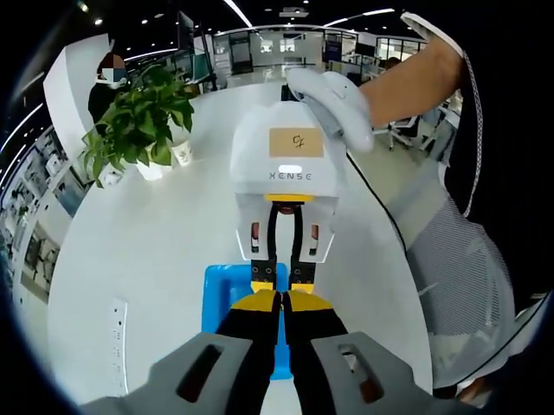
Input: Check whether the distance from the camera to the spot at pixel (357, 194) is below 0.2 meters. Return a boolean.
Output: false
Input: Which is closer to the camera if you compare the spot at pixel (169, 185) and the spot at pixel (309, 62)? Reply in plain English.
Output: In this photo, of the spot at pixel (169, 185) and the spot at pixel (309, 62), the one closer to the camera is the spot at pixel (169, 185).
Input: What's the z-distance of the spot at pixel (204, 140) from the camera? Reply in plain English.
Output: Seen from the camera, the spot at pixel (204, 140) lies at a depth of 0.622 meters.
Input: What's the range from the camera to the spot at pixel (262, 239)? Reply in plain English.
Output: The camera sees the spot at pixel (262, 239) at a depth of 0.156 meters.
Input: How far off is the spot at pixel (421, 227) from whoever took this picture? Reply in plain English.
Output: From the lens, the spot at pixel (421, 227) is about 0.285 meters away.
